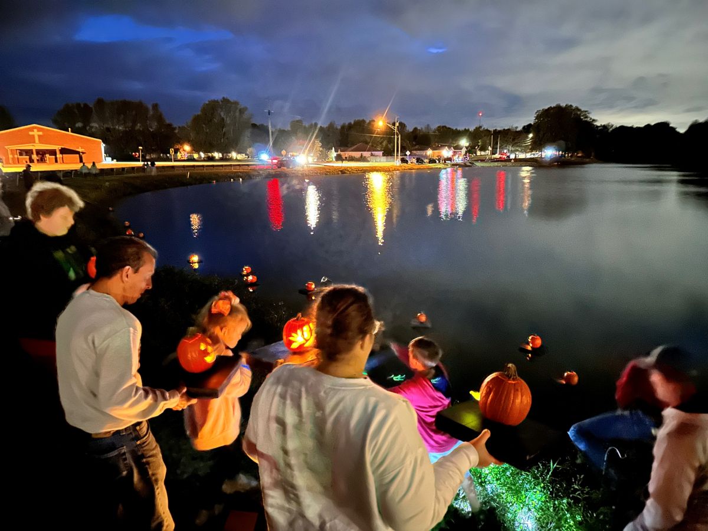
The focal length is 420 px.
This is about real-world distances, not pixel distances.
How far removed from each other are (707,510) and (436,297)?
10525mm

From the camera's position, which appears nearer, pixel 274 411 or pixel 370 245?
pixel 274 411

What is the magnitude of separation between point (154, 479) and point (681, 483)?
3360mm

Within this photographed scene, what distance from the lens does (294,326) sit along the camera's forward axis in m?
5.14

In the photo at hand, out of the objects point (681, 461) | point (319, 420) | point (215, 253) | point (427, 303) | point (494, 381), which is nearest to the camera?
point (319, 420)

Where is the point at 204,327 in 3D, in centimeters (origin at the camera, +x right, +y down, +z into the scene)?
(-150, 62, 418)

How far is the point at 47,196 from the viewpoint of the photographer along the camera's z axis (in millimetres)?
4836

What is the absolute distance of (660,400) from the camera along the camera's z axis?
267 cm

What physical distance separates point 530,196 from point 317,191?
63.4 ft

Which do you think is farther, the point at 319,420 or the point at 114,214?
the point at 114,214

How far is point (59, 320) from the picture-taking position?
103 inches

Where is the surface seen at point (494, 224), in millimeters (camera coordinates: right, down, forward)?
(8278, -2412, 24469)

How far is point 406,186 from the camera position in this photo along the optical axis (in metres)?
43.3

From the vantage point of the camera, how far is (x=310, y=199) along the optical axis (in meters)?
31.9

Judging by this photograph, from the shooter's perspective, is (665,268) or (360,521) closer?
(360,521)

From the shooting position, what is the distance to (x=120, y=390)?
2506 mm

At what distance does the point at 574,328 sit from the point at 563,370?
8.41 ft

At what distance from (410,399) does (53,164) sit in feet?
164

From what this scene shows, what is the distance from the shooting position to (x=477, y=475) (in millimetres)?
4344

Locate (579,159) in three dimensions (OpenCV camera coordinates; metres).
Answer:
(29.04, -13.66, 53.66)

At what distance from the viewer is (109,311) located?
8.16 feet

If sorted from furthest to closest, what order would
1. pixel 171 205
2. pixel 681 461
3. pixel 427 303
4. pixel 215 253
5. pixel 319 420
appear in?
pixel 171 205 → pixel 215 253 → pixel 427 303 → pixel 681 461 → pixel 319 420

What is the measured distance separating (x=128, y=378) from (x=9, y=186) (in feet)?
78.1
